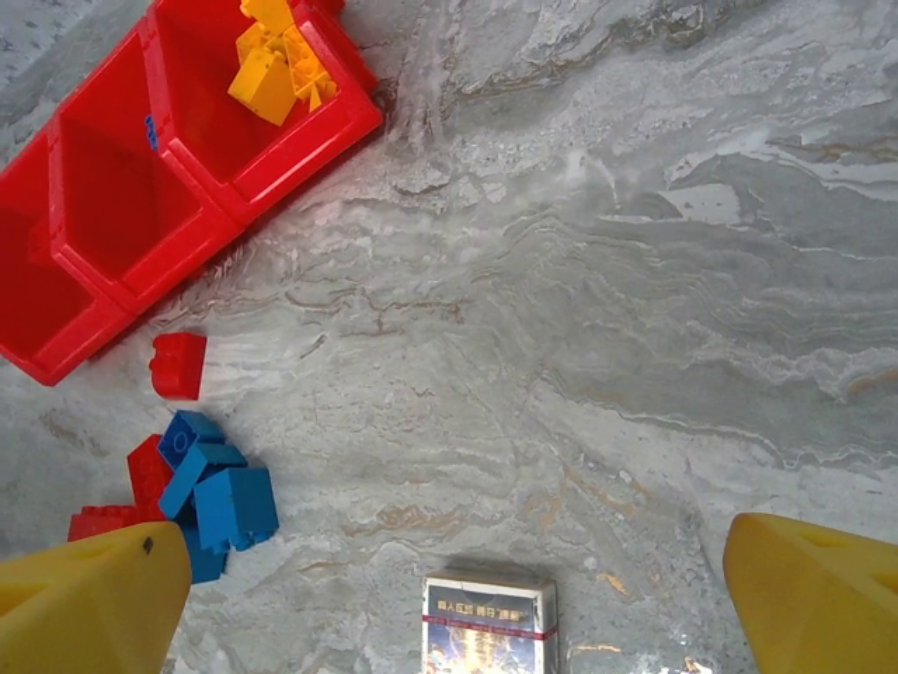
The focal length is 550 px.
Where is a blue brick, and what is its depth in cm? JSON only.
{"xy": [235, 499], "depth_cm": 31.5}
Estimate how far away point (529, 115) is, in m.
0.308
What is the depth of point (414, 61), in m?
0.362
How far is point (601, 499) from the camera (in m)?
0.245
